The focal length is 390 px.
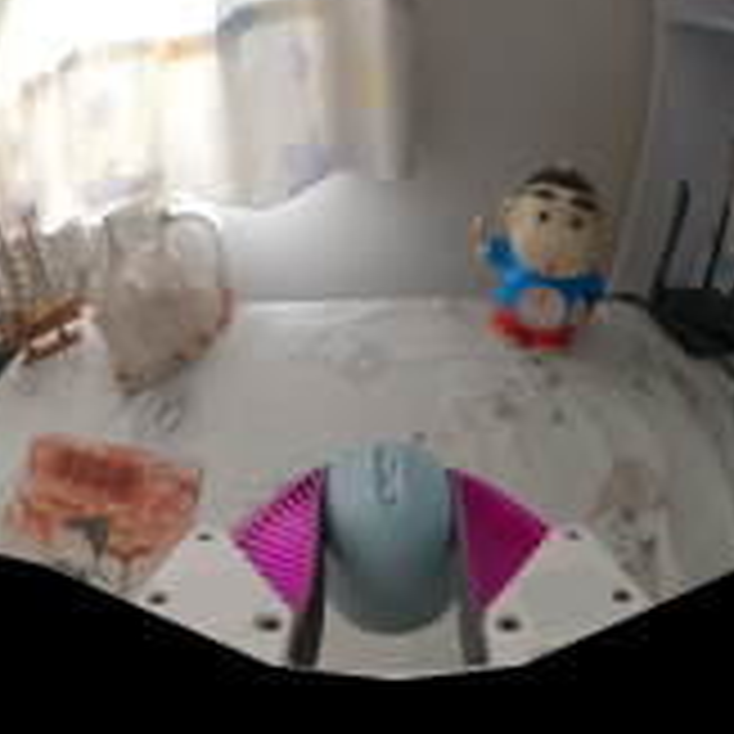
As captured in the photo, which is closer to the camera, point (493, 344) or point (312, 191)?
point (493, 344)

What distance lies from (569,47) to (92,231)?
3.122ft

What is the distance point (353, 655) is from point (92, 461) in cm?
32.2

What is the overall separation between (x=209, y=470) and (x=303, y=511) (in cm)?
27.3

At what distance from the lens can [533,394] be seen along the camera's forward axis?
40.9 centimetres

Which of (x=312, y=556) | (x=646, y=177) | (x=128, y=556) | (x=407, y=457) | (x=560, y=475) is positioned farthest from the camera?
(x=646, y=177)

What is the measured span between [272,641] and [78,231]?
831mm

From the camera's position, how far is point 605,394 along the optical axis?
399 millimetres

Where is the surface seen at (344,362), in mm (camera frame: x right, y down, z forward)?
(-26, -5, 459)

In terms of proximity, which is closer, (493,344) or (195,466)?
(195,466)

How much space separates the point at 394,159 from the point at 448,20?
26.9 cm

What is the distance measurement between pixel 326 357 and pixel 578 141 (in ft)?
1.91

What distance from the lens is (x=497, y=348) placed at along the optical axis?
18.22 inches

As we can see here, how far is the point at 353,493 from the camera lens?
0.404ft

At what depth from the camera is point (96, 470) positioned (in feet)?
1.09

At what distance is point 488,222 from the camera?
679mm

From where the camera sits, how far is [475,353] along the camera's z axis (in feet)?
1.51

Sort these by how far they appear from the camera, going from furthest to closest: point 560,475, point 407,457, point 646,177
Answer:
1. point 646,177
2. point 560,475
3. point 407,457

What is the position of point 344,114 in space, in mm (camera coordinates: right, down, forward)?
(-44, -407, 548)

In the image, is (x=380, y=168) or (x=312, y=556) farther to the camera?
(x=380, y=168)

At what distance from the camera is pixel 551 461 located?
346 mm

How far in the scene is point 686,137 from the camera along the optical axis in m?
0.46

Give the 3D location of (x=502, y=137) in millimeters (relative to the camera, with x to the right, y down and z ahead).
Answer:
(229, -392, 566)
